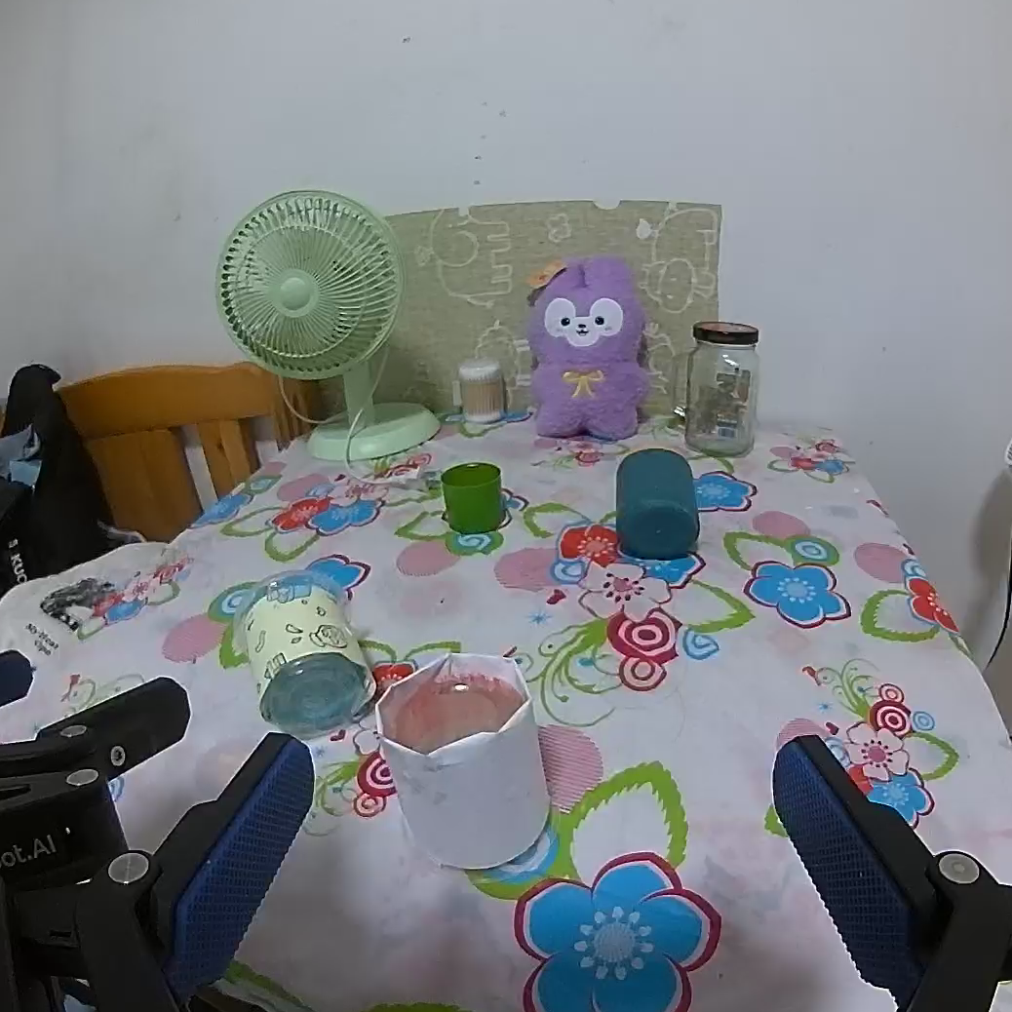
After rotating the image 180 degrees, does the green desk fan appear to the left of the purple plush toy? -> No
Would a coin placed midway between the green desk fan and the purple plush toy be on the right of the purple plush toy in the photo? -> No
